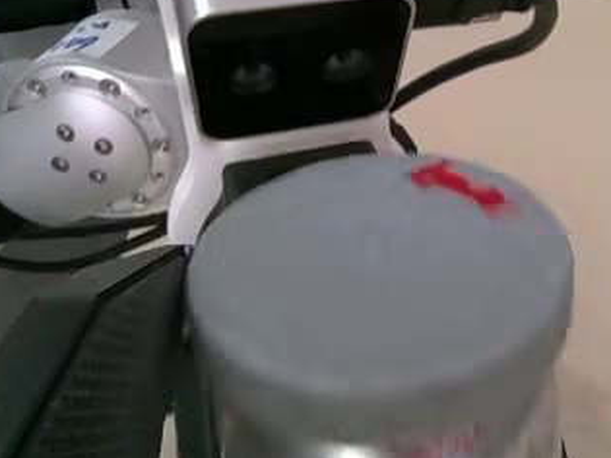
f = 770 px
the lid at (373, 251) distance from lens (millimetres): 89
point (419, 391) distance from lens (millimetres): 76
point (423, 429) distance from lens (millimetres): 79
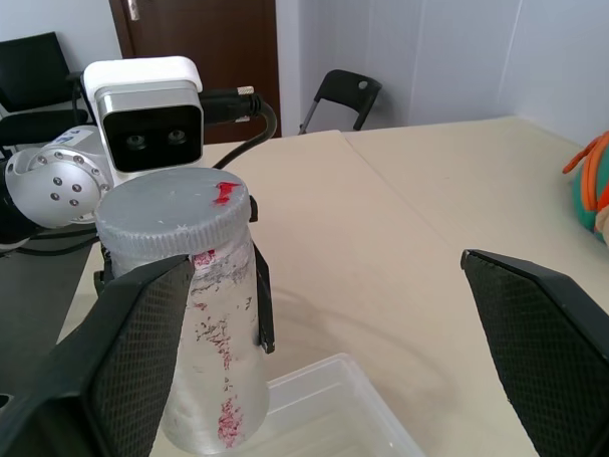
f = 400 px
point (214, 336) distance from lens (millimetres): 151
point (193, 374) distance from lens (millimetres): 155
the red dab at (226, 192) distance from lens (millimetres): 146
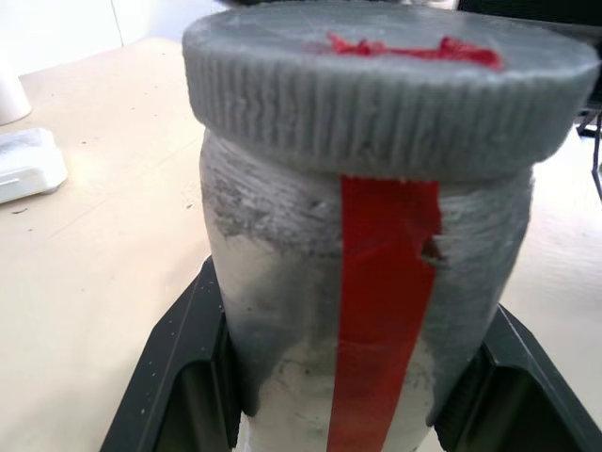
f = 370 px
point (55, 427) distance from lens (millimetres): 177
point (287, 359) distance from lens (millimetres): 56
point (49, 182) distance from lens (millimetres): 307
